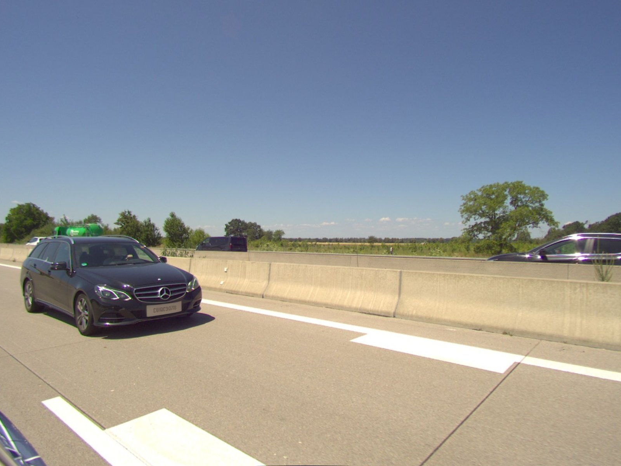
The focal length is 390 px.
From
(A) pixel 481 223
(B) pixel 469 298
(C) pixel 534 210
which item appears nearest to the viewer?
(B) pixel 469 298

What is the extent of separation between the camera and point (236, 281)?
10.0 metres

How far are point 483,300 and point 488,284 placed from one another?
27 cm

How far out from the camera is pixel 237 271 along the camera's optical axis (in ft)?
33.2

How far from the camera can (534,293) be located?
569cm

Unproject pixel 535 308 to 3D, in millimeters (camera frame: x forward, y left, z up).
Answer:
(5602, -3232, -1055)

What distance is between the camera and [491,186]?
55801 millimetres

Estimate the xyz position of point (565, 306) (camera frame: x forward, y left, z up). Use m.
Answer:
(5.42, -3.55, -1.00)

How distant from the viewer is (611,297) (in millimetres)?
5112

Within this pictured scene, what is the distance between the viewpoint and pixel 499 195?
54.0 meters

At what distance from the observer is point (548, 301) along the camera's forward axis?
5552 millimetres

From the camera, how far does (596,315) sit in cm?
521

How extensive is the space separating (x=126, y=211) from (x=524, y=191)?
6968 cm

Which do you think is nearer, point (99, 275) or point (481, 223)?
point (99, 275)

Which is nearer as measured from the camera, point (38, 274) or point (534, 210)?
point (38, 274)

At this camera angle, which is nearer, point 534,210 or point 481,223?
point 534,210

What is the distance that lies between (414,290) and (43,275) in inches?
289

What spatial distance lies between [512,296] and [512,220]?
180 feet

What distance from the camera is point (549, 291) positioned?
5.56 m

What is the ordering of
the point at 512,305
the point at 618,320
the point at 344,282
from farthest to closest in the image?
the point at 344,282, the point at 512,305, the point at 618,320

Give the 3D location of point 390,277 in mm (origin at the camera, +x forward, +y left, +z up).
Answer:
(7224, -1492, -801)

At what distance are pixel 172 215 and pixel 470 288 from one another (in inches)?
2191

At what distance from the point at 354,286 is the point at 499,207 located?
52.8 metres
